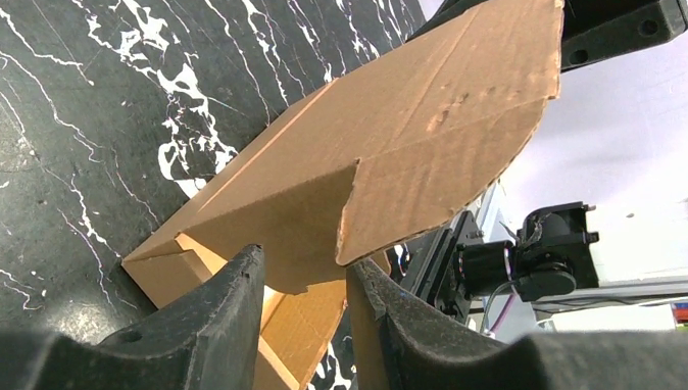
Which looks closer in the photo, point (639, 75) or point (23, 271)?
point (23, 271)

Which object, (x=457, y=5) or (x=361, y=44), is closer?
(x=457, y=5)

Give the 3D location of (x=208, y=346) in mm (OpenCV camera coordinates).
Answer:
(-22, 24, 69)

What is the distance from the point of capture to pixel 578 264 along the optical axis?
45.4 centimetres

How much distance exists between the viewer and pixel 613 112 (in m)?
0.66

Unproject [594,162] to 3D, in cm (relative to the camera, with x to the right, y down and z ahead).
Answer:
(38.4, -4.9, 70.6)

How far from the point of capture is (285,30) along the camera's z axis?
0.35m

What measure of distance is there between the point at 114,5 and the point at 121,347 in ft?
0.74

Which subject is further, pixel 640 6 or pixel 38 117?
pixel 640 6

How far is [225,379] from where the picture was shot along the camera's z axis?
3.21 inches

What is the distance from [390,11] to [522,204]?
42.4 centimetres

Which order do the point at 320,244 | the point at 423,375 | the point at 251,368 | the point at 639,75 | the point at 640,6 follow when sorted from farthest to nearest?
the point at 639,75, the point at 640,6, the point at 320,244, the point at 251,368, the point at 423,375

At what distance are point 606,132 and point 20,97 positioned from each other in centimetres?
72.5

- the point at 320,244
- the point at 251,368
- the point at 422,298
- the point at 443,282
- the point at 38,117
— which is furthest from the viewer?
the point at 443,282

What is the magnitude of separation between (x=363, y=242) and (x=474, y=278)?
0.44m

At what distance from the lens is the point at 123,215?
20.5cm

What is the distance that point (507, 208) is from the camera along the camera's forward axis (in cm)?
80.3

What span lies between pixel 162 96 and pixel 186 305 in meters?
0.18

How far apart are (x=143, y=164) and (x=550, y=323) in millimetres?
892

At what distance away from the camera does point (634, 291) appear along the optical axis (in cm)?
72.9

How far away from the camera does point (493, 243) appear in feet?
1.71

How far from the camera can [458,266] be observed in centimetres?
52.7

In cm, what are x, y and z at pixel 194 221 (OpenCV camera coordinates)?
(-6.3, 1.1, 18.1)
